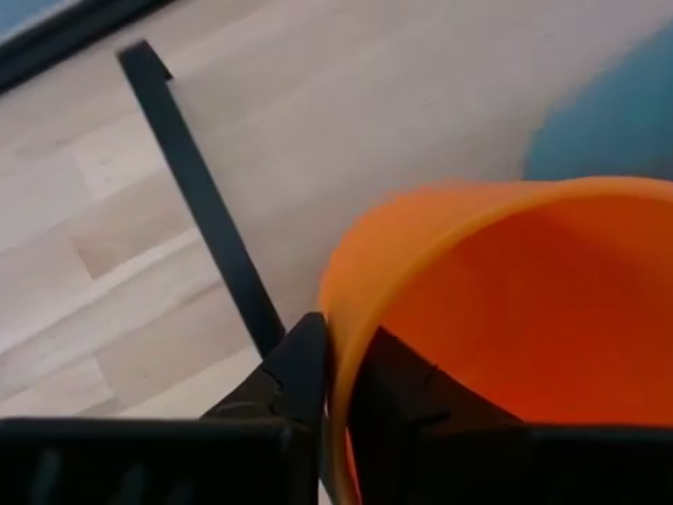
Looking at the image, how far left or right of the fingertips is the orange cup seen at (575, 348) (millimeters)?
72 millimeters to the right
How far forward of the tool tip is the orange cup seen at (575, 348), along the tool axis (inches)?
0.6 inches
